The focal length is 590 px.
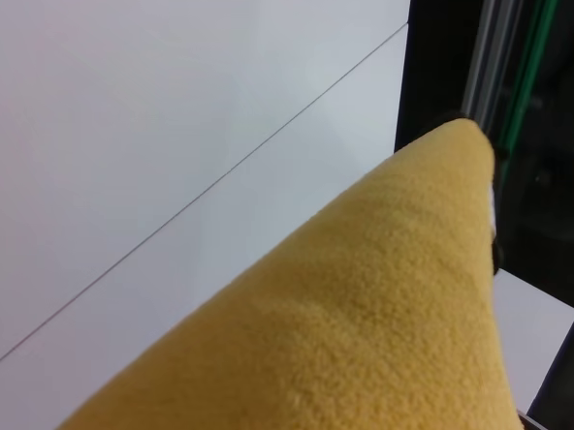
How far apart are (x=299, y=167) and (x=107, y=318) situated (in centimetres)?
32.8

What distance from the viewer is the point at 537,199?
274.8 cm

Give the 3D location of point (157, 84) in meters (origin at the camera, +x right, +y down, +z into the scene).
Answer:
(-0.114, -0.115, 0.525)

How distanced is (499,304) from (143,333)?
0.67 meters

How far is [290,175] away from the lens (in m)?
0.79

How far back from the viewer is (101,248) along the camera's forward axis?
21.97 inches

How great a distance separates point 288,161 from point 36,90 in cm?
38.7

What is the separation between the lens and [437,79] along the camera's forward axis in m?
2.56

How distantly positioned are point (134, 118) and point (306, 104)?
28.5 cm

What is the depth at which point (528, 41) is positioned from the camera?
224.7 centimetres

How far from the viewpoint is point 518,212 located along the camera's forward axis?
285.0 centimetres

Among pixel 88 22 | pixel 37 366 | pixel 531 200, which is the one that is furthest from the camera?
pixel 531 200

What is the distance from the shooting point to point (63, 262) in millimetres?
526

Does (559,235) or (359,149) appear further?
(559,235)

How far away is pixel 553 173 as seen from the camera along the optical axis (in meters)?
2.62

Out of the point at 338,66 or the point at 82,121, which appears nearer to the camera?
the point at 82,121

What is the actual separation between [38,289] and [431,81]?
2324 millimetres

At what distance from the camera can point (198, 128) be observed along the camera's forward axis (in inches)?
23.49

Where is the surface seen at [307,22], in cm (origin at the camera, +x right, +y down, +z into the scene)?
(2.4, -21.8, 67.5)

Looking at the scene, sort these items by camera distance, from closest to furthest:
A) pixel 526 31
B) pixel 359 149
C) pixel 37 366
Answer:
pixel 37 366 < pixel 359 149 < pixel 526 31

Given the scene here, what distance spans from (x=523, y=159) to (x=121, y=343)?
7.728 ft

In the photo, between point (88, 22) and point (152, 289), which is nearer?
point (88, 22)

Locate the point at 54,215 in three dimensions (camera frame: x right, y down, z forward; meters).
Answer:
(-0.193, 0.000, 0.496)
